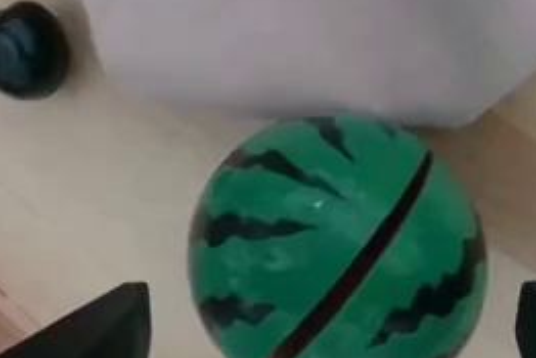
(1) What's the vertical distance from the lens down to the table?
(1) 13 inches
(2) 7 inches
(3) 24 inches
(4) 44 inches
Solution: 2
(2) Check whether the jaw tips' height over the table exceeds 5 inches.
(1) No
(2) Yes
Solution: 1
